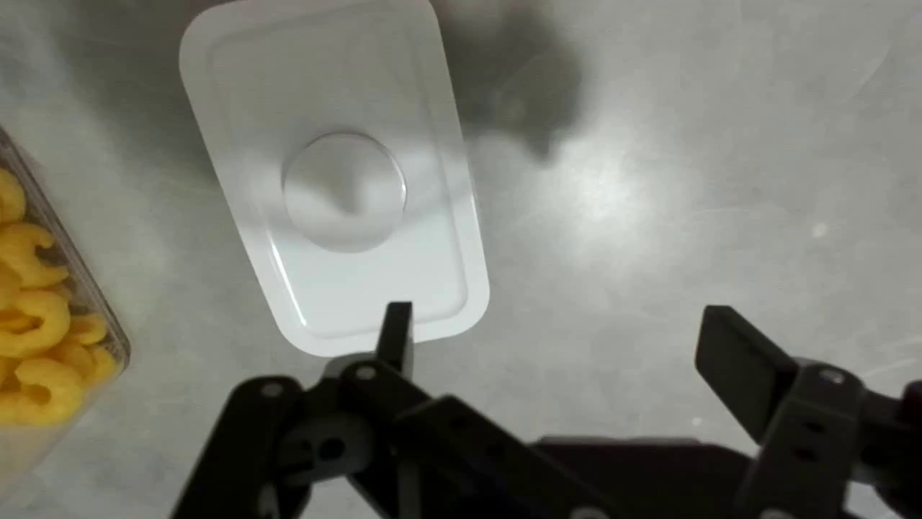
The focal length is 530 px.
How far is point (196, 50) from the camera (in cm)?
20.8
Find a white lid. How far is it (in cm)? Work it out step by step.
Position in the image: (315, 76)
Endpoints: (225, 194), (463, 142)
Span in the image = √((463 − 225)² + (194 − 142)²) = 244 px
Actual span ≈ 10.6 cm
Depth = focal length × actual span ÷ span in the image = 530 × 10.6 ÷ 244 = 23.0 cm
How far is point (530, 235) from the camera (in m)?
0.275
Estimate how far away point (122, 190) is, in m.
0.266
